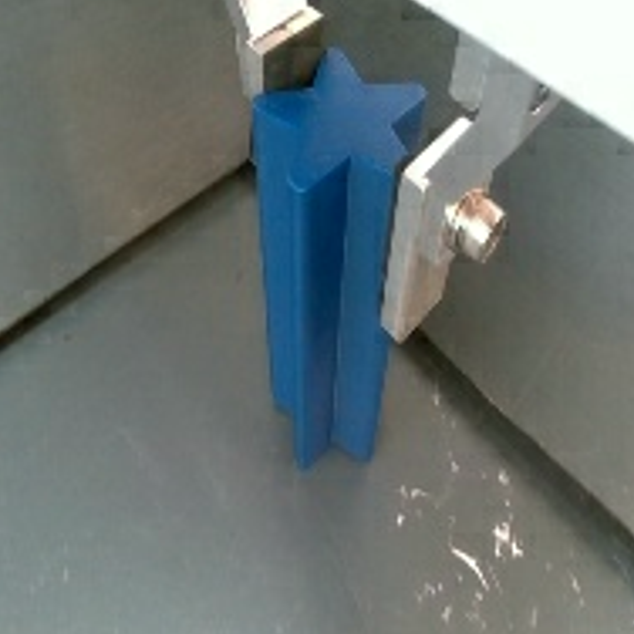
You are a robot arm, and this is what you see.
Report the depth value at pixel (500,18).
0.076 m
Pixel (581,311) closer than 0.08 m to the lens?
No
